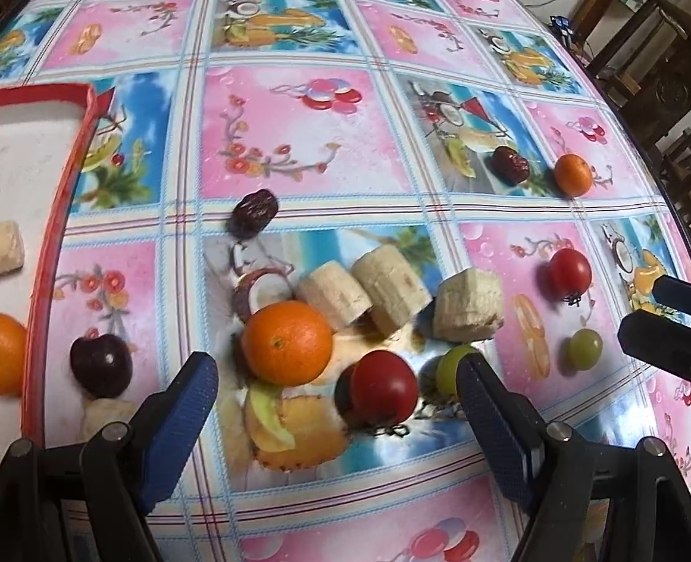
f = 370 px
Out of the red-rimmed white tray and the spot at (254, 97), which is closer in? Answer not visible if you can't see it.
I'd say the red-rimmed white tray.
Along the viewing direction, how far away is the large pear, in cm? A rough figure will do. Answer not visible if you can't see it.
not visible
Does the dark cherry appear closer to the camera than the spot at (260, 133) in this picture? (Y/N)
Answer not visible if you can't see it.
Y
Give the pixel coordinates of a red tomato. Answer not visible if you can't see it.
(381, 390)
Estimate the distance from the camera to the spot at (240, 58). In cm, please. A rough figure will do.
23 centimetres, roughly.
More than 48 centimetres between the camera and the spot at (472, 184)? (Y/N)
N
